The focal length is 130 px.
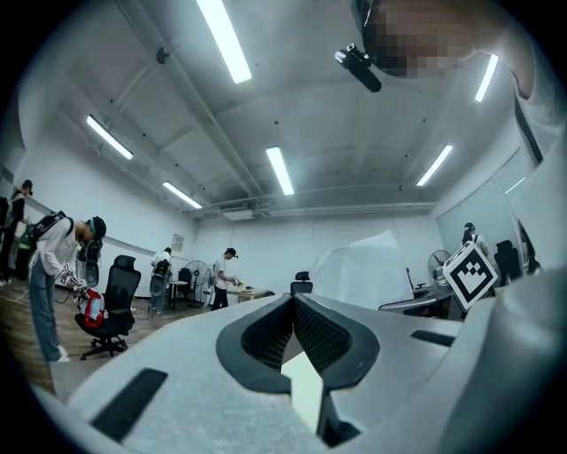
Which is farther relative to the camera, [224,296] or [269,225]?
[269,225]

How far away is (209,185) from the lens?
3565 mm

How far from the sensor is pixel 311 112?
6.511 ft

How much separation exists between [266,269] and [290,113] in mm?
3748

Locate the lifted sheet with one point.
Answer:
(365, 265)

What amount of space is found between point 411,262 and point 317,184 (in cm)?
357.7

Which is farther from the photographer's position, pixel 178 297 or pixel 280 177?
pixel 178 297

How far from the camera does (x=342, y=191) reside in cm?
398.7

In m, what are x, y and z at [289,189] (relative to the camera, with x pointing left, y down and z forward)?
(-0.025, -0.800, 2.759)

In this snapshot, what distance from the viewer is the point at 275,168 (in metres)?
2.222

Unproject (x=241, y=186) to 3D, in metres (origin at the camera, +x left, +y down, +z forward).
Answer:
(1.366, -1.191, 3.718)

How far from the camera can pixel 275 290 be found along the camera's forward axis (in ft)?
11.408

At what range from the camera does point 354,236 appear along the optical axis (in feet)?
11.479

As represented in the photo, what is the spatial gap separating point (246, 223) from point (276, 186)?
5.138 feet

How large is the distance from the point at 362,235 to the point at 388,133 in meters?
2.624

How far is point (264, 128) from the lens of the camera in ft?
7.424

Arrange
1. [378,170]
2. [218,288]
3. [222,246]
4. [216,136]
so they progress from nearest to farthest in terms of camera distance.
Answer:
[216,136] → [218,288] → [378,170] → [222,246]

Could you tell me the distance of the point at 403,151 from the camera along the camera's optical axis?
244.4 centimetres
